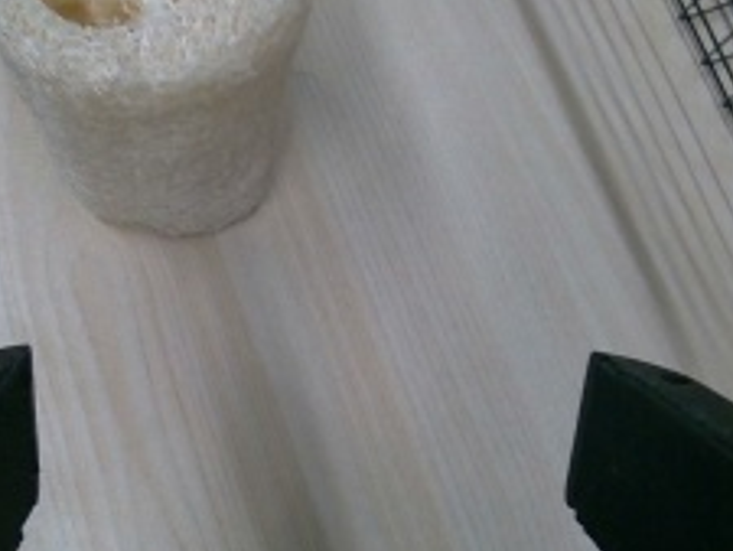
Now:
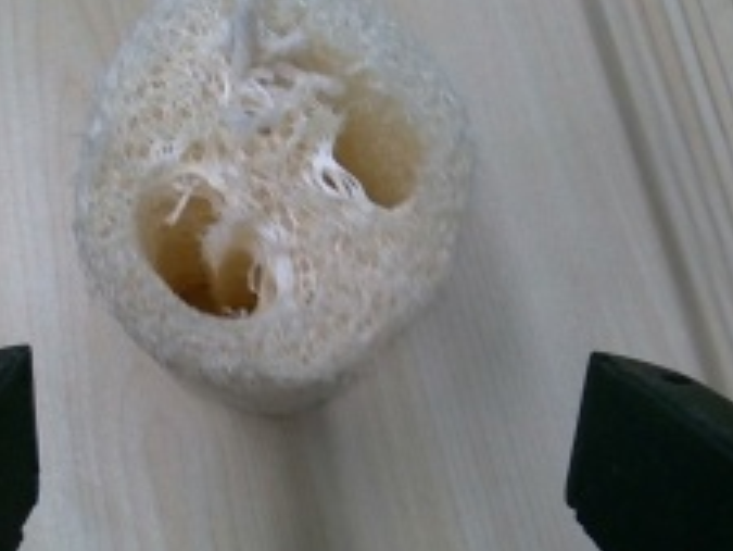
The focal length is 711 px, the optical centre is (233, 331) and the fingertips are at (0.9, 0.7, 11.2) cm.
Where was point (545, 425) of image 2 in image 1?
[458, 238]
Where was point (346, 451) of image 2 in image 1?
[274, 288]
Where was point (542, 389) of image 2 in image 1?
[450, 205]
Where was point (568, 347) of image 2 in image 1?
[467, 159]
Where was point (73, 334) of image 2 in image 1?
out of view
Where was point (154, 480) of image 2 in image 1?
[84, 316]
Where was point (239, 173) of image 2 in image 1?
out of view
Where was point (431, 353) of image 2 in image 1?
[335, 166]
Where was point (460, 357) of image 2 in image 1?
[365, 173]
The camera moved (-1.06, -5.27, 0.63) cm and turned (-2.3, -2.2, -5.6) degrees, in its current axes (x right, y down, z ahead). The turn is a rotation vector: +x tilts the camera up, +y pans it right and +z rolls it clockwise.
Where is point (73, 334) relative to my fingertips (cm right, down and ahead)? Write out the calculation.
Match in image 1: out of view, so can't triangulate
Depth ≈ 18.5 cm
Right of the camera = (x − centre x) × depth ÷ focal length = (73 − 233) × 18.5 ÷ 711 = -4.2 cm
Down from the camera = (y − centre y) × depth ÷ focal length = (334 − 331) × 18.5 ÷ 711 = 0.1 cm
From the fingertips = (right, down, depth) − fingertips = (-4.2, 0.1, 18.5) − (0.9, 0.7, 11.2) = (-5.1, -0.6, 7.3) cm
Between the fingers? no
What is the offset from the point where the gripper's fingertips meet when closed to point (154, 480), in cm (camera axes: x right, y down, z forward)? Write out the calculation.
Match in image 1: (84, 316)
Lens distortion: small
With the camera's turn undone = (84, 316) rotated by (2.3, 2.2, 5.6) degrees = (116, 275)
Disparity in y = 275 − 480 = -205 px
Pixels from centre = 275 − 331 = -56 px
Depth = (focal length × move down − pixels from centre × move ahead) ÷ disparity = (711 × (-5.27) − (-56) × 0.63) ÷ (-205) = (-3746.97 − (-35.28)) ÷ (-205) = -3711.69 ÷ (-205) = 18.1 cm
Right of the camera = (x − centre x) × depth ÷ focal length = (154 − 233) × 18.1 ÷ 711 = -2.0 cm
Down from the camera = (y − centre y) × depth ÷ focal length = (480 − 331) × 18.1 ÷ 711 = 3.8 cm
From the fingertips = (right, down, depth) − fingertips = (-2.0, 3.8, 18.1) − (0.9, 0.7, 11.2) = (-2.9, 3.1, 6.9) cm
Between the fingers? no
